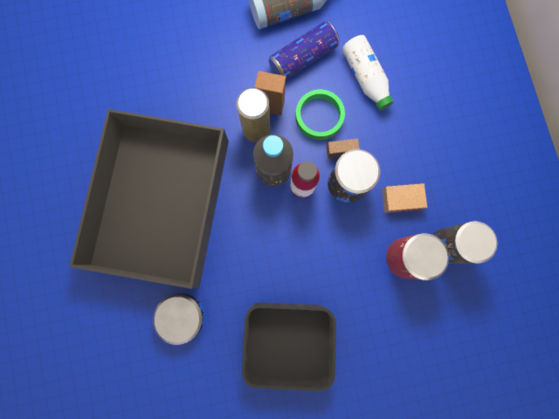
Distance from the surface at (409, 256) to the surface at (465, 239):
90 mm
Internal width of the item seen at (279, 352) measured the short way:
125 mm
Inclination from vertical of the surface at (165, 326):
90 degrees
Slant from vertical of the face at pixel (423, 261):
90 degrees
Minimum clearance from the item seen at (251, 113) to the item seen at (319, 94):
52 mm
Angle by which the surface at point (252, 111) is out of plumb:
88 degrees
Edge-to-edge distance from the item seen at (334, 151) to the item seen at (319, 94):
16 mm
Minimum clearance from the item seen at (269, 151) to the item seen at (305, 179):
7 mm
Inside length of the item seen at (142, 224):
270 mm
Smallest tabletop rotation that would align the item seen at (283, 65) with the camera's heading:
53 degrees
